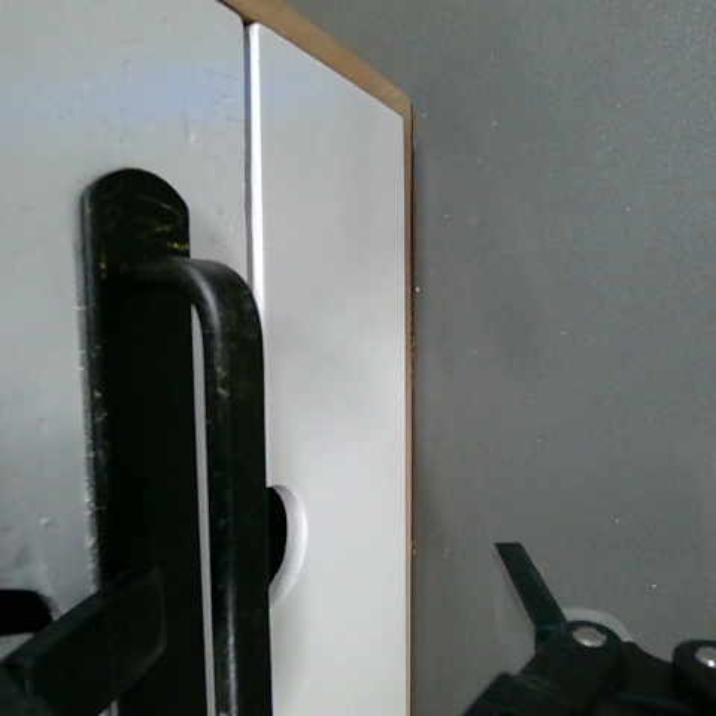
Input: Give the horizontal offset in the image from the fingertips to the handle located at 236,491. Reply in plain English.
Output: Laterally, the handle located at 236,491 lies away from the gripper tips by 0.017 m to the left.
